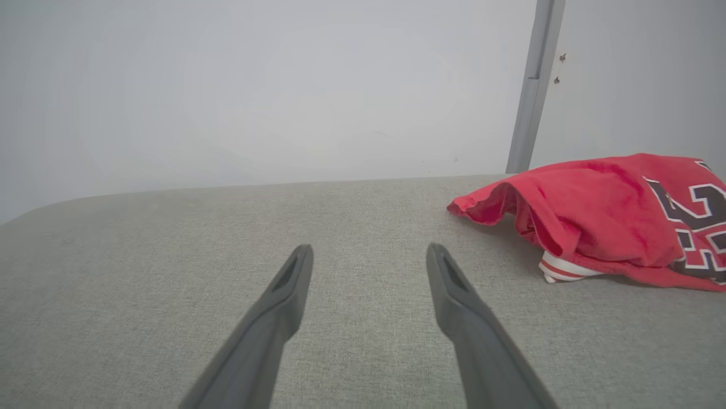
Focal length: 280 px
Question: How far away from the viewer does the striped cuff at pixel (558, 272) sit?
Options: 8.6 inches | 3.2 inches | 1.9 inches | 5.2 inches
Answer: 8.6 inches

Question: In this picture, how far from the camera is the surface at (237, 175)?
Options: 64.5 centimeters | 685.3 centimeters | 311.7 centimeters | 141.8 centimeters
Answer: 64.5 centimeters

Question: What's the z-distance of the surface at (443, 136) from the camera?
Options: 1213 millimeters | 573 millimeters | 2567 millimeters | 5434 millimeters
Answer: 573 millimeters

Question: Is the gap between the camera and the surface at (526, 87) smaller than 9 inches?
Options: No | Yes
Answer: No

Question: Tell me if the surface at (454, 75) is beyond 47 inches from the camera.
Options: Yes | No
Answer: No

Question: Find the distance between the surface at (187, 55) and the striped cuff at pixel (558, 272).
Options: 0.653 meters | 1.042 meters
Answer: 0.653 meters

